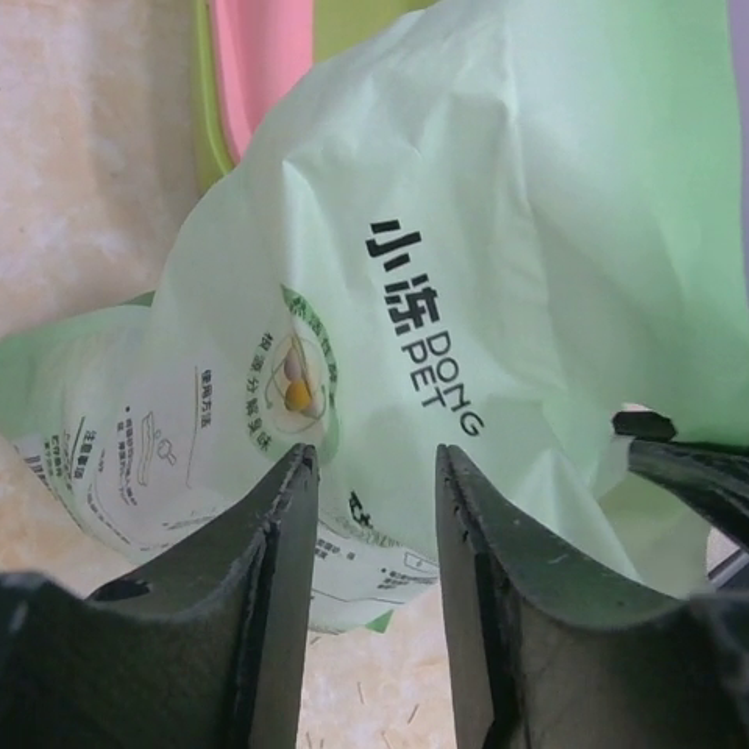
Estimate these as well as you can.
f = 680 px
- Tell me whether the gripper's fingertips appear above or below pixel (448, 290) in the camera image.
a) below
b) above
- a
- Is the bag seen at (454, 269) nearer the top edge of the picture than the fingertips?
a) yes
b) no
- a
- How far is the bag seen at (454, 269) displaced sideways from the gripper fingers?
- right: 19 mm
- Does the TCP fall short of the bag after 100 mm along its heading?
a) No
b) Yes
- a
